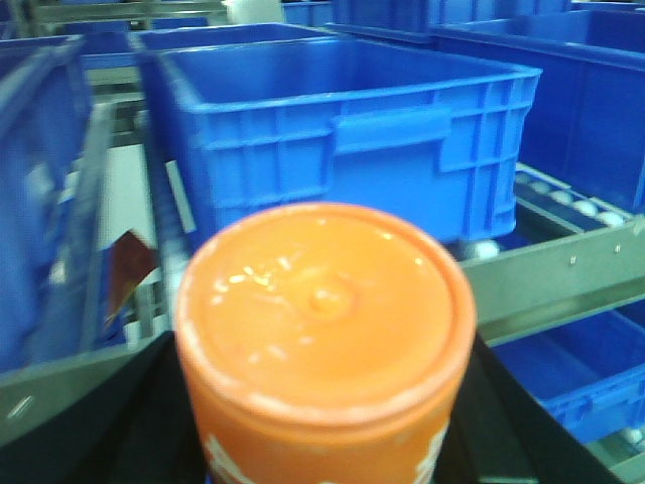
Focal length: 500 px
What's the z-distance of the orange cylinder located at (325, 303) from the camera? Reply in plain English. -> Somewhere near 8.6 cm.
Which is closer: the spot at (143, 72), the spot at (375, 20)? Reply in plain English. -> The closer one is the spot at (143, 72).
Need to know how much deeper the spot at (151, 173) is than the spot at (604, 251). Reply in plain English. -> It's 22.3 cm deeper.
